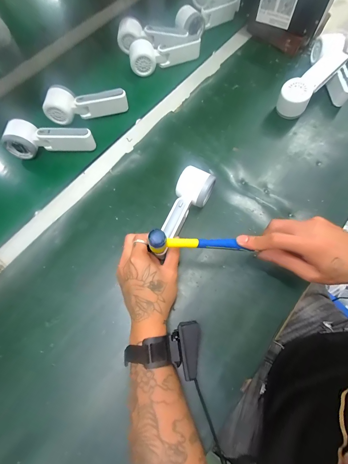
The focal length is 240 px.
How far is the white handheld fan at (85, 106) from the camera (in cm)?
48.9
